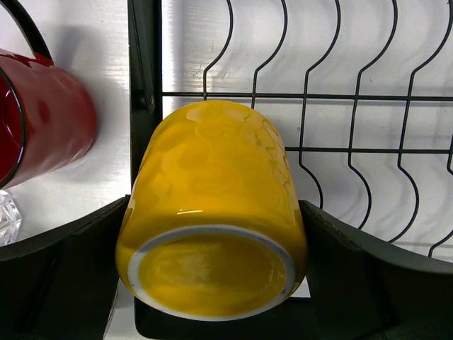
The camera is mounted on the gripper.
Operator: Tell me the distance between the camera and the red mug at 47,113.
Robot: I'd estimate 16.7 centimeters.
Operator: How much jaw opening does the yellow cup at 211,247 require?
Robot: roughly 6.9 centimeters
Operator: camera to the yellow cup at 211,247 distance pls
Robot: 9.8 centimeters or so.
Operator: The length of the yellow cup at 211,247 is what?
Robot: Approximately 10.1 centimeters.
